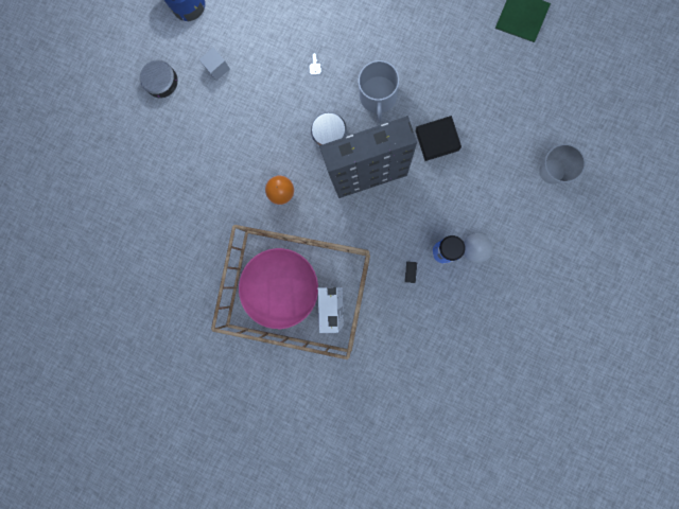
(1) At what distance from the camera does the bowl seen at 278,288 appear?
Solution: That's 115.9 cm.
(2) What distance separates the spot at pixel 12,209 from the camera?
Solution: 122.4 cm, roughly.
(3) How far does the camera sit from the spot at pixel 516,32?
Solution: Its depth is about 115.3 cm.
